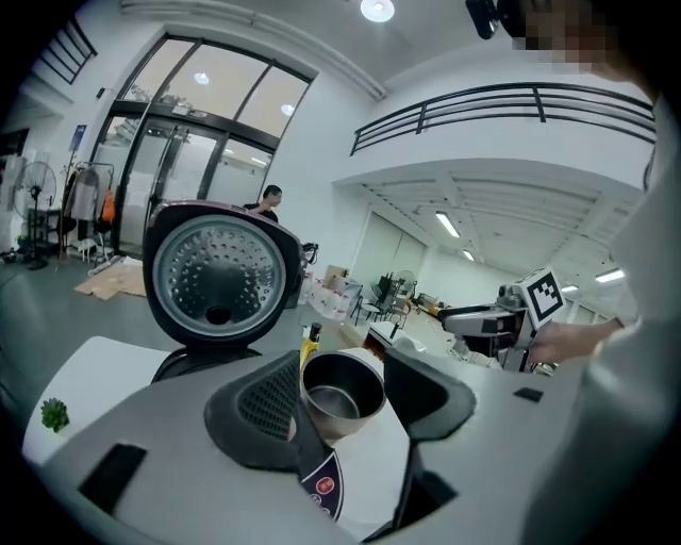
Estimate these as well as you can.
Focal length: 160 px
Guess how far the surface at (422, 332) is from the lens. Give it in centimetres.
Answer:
364.9 centimetres
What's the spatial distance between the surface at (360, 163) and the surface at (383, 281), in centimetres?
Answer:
297.0 centimetres
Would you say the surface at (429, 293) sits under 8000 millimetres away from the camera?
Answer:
yes
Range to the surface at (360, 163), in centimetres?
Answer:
232.8 centimetres
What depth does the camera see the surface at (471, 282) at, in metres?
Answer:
4.483 metres
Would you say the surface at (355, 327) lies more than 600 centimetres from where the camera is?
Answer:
no
